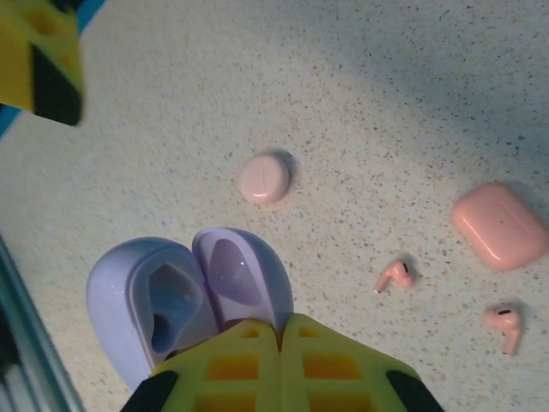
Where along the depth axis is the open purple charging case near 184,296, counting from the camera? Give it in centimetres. 8.1 cm
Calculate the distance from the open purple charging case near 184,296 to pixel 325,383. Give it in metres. 0.039 m
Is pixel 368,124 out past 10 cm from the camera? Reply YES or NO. YES
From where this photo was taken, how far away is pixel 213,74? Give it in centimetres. 39.8 cm
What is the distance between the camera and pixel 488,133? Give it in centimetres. 26.4 cm
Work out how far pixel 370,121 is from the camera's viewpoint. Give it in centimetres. 30.5 cm
